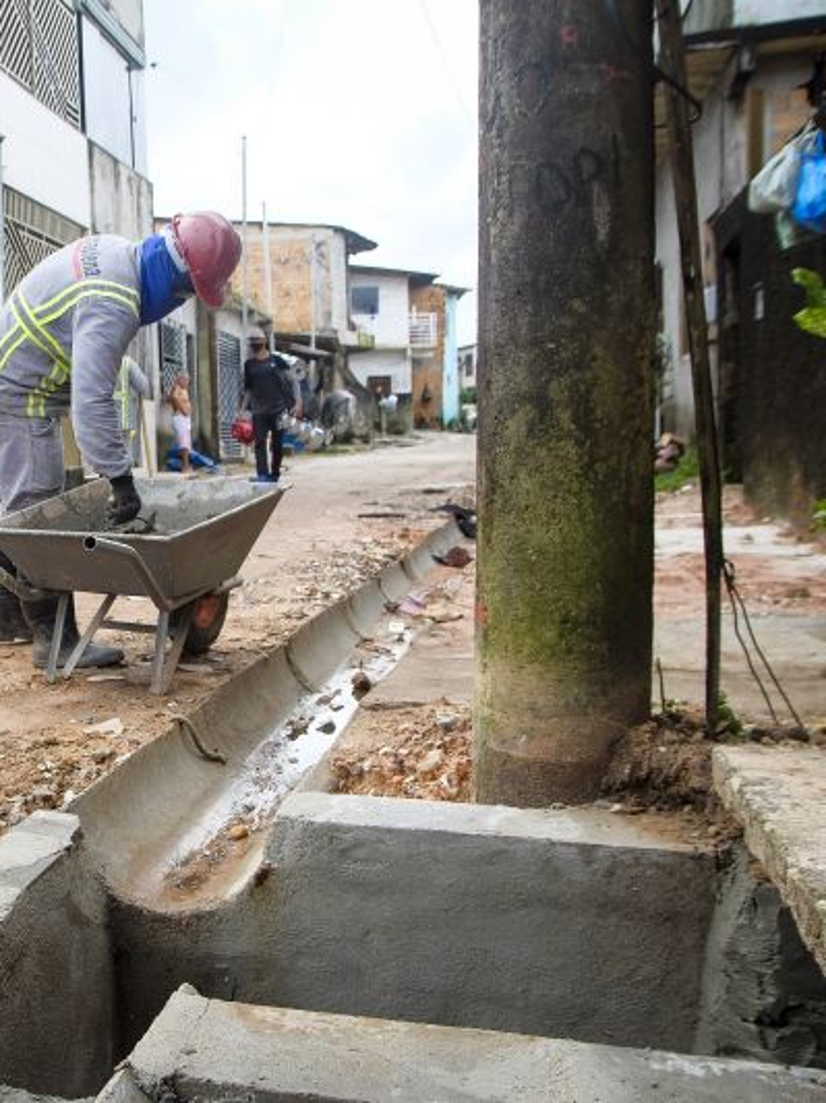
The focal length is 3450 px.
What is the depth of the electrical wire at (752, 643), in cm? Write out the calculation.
Endpoints: (722, 563), (801, 738)
True size ≈ 43.4 cm
Apparent size = √((801 − 722)² + (738 − 563)²) = 192 px
Depth = focal length × true size ÷ apparent size = 3450 × 43.4 ÷ 192 = 779.8 cm
